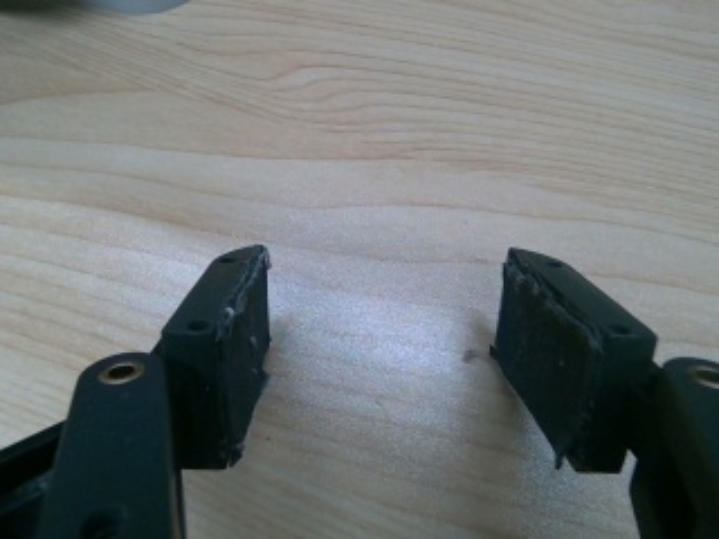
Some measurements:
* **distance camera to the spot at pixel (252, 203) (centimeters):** 12.7
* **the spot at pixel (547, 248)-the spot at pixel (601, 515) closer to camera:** spot at pixel (601, 515)
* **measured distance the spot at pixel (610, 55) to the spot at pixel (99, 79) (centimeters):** 16.3
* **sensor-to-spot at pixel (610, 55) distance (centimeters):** 16.1
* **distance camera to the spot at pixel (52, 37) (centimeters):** 15.7
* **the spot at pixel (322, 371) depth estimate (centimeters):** 10.6
